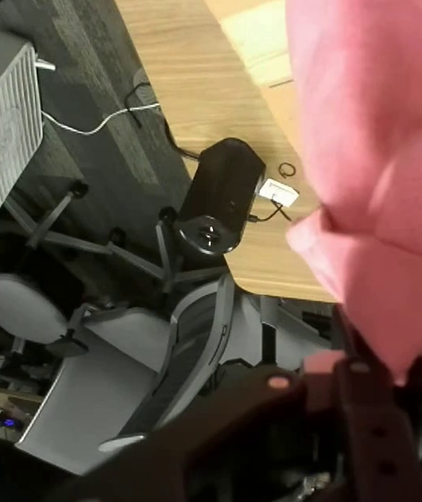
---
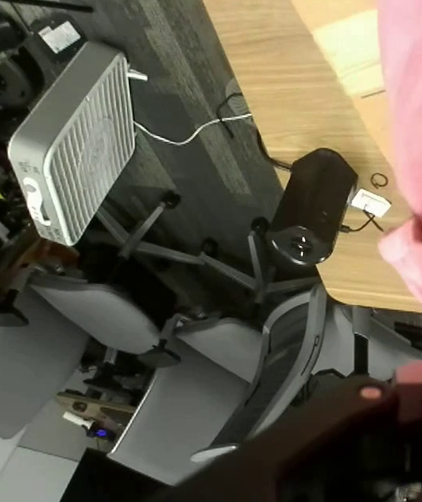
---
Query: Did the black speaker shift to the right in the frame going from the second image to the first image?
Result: No
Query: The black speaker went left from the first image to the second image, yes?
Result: No
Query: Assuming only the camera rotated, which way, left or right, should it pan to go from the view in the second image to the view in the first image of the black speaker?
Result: Right
